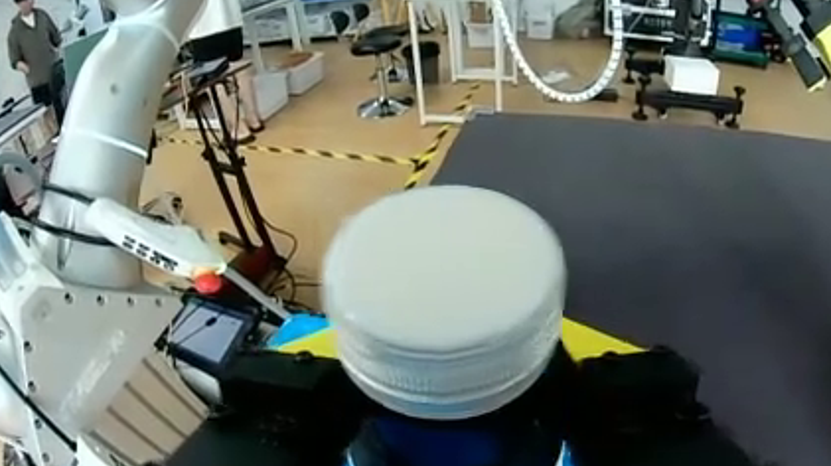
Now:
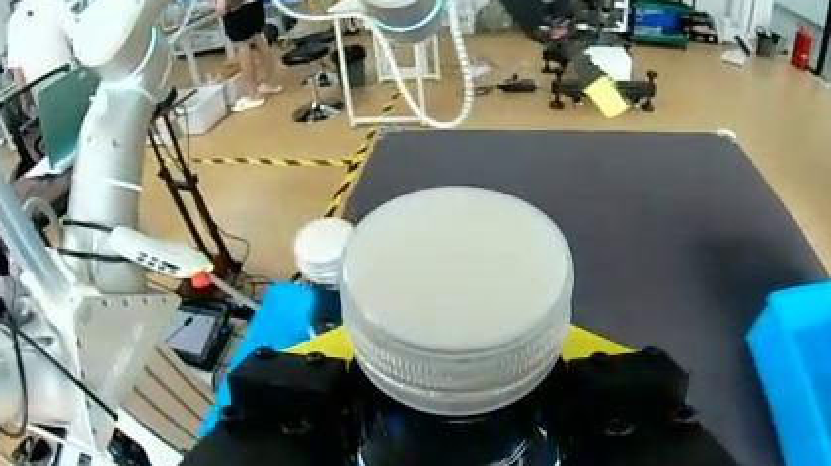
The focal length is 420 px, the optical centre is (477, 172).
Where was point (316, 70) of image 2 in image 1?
[386, 64]
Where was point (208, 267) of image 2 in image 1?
[219, 266]
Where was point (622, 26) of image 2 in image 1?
[705, 40]
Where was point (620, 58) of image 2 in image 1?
[708, 69]
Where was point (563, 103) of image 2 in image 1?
[647, 115]
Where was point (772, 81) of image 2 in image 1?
out of view
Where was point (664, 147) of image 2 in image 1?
[811, 155]
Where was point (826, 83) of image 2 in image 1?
out of view
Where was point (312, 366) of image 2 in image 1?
on the gripper
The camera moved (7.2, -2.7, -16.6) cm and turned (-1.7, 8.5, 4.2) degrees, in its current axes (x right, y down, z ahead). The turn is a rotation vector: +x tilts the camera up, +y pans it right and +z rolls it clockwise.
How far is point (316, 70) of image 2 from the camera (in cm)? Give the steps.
Match in image 1: (386, 64)
Lens distortion: too large to triangulate
Depth ≈ 278.6 cm
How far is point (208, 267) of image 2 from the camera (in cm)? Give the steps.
Match in image 1: (219, 266)
Lens distortion: too large to triangulate
Depth ≈ 49.0 cm
